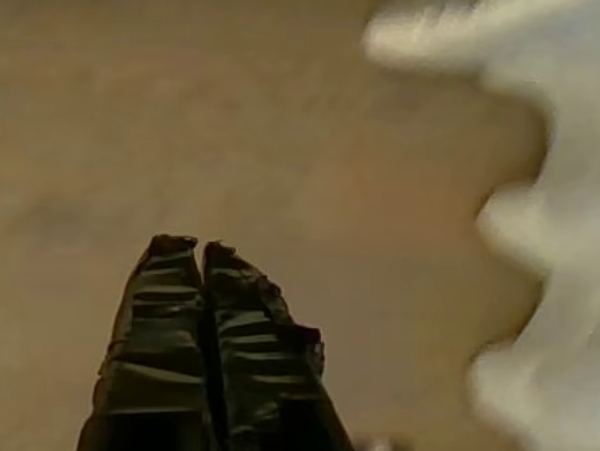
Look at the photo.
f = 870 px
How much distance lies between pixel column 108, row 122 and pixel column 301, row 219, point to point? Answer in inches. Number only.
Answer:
8.3
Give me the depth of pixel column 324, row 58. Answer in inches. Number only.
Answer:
35.1
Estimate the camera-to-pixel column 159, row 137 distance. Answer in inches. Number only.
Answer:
31.5
